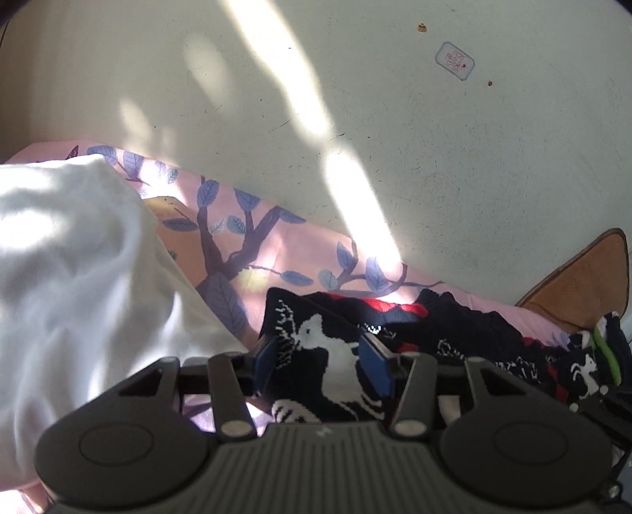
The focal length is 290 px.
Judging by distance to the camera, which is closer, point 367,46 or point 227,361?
point 227,361

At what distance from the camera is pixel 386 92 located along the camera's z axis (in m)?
0.208

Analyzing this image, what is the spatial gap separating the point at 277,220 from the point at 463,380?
213mm

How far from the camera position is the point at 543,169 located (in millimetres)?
238

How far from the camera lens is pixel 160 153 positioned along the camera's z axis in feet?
0.768

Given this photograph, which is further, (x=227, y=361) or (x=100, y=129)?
(x=100, y=129)

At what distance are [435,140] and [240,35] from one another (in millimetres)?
192

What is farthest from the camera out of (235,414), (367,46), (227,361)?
(367,46)

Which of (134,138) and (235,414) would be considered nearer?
(235,414)

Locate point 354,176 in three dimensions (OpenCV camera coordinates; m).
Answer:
(0.028, -0.085, 0.258)

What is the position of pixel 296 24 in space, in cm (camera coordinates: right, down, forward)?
(-2.2, -19.3, 17.1)

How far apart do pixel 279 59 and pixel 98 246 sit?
191mm

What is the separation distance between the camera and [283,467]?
0.157ft

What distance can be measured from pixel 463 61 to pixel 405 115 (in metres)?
0.077

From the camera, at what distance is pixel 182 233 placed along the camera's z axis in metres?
0.213

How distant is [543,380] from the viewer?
0.220 m

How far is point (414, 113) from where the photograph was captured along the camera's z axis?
218 millimetres

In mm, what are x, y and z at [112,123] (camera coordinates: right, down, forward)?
(-209, -145, 208)

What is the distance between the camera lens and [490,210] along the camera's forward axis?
0.275 metres

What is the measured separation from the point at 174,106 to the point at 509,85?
305 millimetres

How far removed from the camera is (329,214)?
28.2 centimetres

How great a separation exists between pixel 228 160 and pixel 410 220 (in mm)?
185

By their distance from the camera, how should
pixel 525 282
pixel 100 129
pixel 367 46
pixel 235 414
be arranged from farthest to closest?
pixel 525 282 → pixel 100 129 → pixel 367 46 → pixel 235 414
